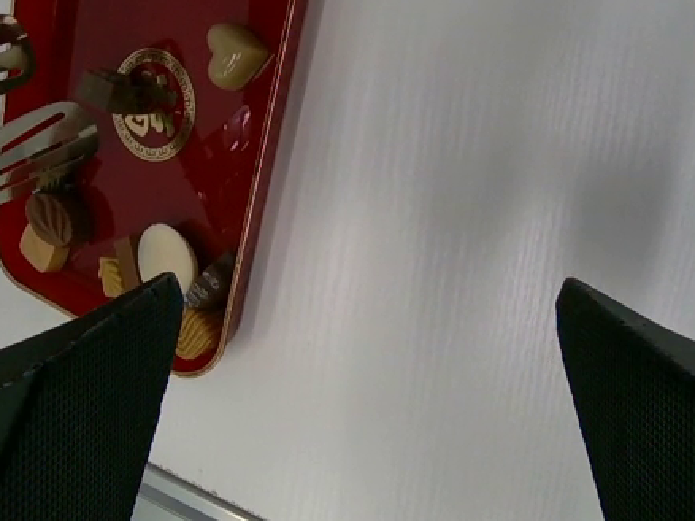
(1) Does the gold emblem appear somewhere other than right of the photo's centre?
Solution: Yes.
(2) Poking the gold emblem so it moves away from the image's vertical centre line: right or left side?
Solution: Right.
(3) Would an arrow drawn from the gripper pointing toward the tan heart aim to the left or right?
Solution: Left.
(4) To keep clear of the tan heart, should the operator jog the gripper to the left or right, as seen in the camera image?
Solution: Right.
